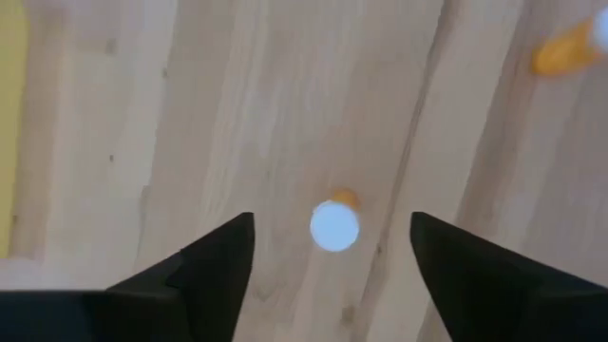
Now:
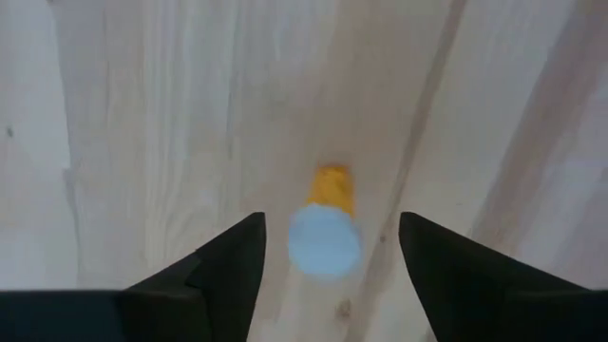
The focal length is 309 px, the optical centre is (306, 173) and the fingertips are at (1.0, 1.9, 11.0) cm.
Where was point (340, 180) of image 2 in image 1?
[348, 195]
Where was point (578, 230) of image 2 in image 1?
[527, 248]
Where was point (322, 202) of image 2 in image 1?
[334, 200]
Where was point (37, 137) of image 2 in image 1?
[129, 162]
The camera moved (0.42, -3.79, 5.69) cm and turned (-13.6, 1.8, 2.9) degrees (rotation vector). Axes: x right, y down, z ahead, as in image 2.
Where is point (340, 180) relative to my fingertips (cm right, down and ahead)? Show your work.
In image 1: (348, 195)
Lens distortion: small
Corrected for the turn = (348, 195) rotated by (13.6, -1.8, -2.9) degrees = (338, 119)
Shift in y = 119 - 180 = -61 px
Pixels from centre = 119 - 173 = -54 px
Depth = (focal length × move down - pixels from centre × move ahead) / shift = (309 × (-3.79) - (-54) × 5.69) / (-61) = (-1171.11 - (-307.26)) / (-61) = -863.85 / (-61) = 14.2 cm
Right of the camera = (x - centre x) × depth / focal length = (340 - 306) × 14.2 / 309 = 1.6 cm
Down from the camera = (y - centre y) × depth / focal length = (180 - 173) × 14.2 / 309 = 0.3 cm
From the fingertips = (right, down, depth) - fingertips = (1.6, 0.3, 14.2) - (1.0, 1.9, 11.0) = (0.6, -1.6, 3.2) cm
Is that point where the fingertips would close? no
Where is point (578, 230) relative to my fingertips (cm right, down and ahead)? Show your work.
In image 1: (527, 248)
Lens distortion: small
Corrected for the turn = (527, 248) rotated by (13.6, -1.8, -2.9) degrees = (509, 162)
Shift in x = 509 - 578 = -69 px
Pixels from centre = 509 - 306 = 203 px
Depth = (focal length × move right - pixels from centre × move ahead) / shift = (309 × 0.42 - 203 × 5.69) / (-69) = (129.78 - 1155.07) / (-69) = -1025.29 / (-69) = 14.9 cm
Right of the camera ≈ 13.3 cm
Down from the camera ≈ 2.8 cm
From the fingertips = (right, down, depth) - fingertips = (13.3, 2.8, 14.9) - (1.0, 1.9, 11.0) = (12.3, 0.9, 3.9) cm
Is that point where the fingertips would close? no
